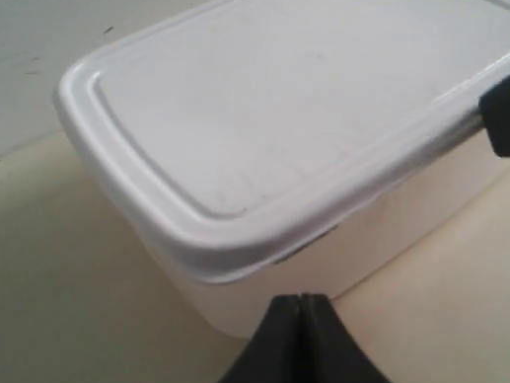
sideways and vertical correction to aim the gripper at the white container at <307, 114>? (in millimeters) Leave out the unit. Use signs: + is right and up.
2, 42

